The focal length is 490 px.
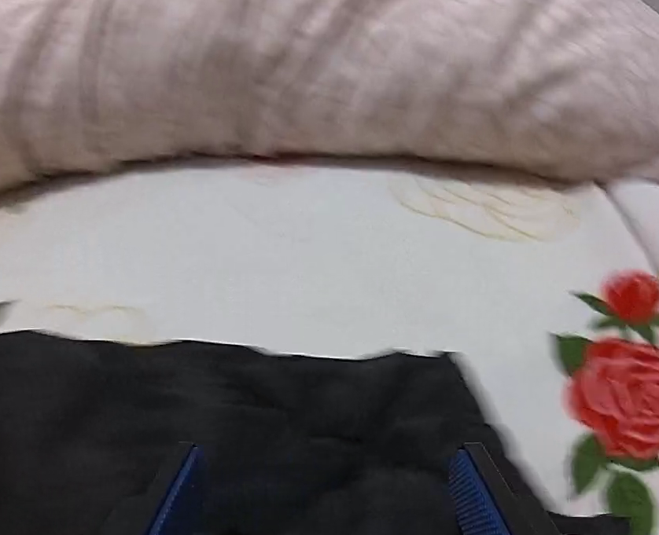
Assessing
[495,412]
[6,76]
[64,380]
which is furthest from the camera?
[6,76]

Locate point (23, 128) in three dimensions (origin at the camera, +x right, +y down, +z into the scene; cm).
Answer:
(-35.8, -17.7, 47.7)

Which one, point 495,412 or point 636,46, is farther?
point 636,46

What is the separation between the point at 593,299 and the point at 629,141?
16.3 cm

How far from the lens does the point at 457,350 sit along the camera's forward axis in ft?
0.96

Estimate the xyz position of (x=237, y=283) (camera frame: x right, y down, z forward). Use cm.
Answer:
(-6.9, 1.1, 35.9)

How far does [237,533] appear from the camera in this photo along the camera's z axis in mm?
116

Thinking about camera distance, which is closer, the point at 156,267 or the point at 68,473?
the point at 68,473

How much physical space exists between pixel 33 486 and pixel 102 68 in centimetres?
48.7

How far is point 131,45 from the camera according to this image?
0.46 m

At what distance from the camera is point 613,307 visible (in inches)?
11.68

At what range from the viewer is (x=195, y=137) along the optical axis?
0.51 meters

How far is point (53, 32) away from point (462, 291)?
1.746 feet

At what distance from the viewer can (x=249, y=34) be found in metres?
0.44

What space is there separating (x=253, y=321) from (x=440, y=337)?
0.410 ft

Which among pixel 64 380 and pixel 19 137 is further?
pixel 19 137

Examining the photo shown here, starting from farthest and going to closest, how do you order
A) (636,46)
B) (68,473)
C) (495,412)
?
(636,46) > (495,412) > (68,473)

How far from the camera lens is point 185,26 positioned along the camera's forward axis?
1.467 ft

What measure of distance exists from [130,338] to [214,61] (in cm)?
29.2

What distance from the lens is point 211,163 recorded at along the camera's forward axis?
530mm

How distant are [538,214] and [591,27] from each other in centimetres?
19.4

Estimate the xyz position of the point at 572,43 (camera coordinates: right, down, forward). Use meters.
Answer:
(0.217, -0.210, 0.366)

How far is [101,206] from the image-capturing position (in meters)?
0.48
